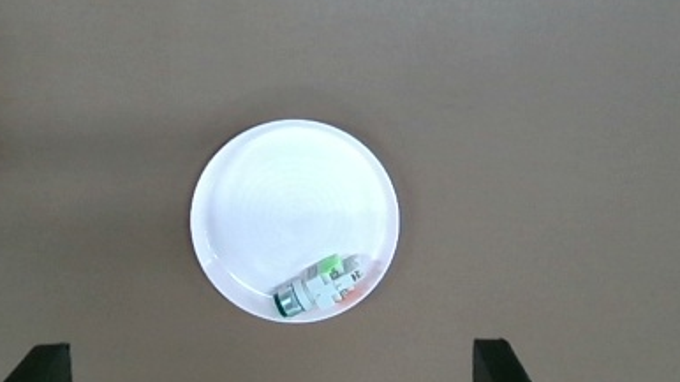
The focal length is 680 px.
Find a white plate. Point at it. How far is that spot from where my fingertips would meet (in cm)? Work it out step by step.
Where the fingertips would meet: pixel (272, 354), depth ~ 16.4 cm
White plate: pixel (291, 196), depth ~ 61.5 cm
Ahead = object depth - fingertip depth = 61.5 - 16.4 = 45.1 cm
Right of the fingertips ~ -1.3 cm
Down from the fingertips ~ 2.1 cm
Total distance = sqrt(ahead**2 + right**2 + down**2) = sqrt(45.1**2 + (-1.3)**2 + 2.1**2) = 45.2 cm
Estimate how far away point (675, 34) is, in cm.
60.0
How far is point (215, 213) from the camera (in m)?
0.616
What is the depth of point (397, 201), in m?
0.606
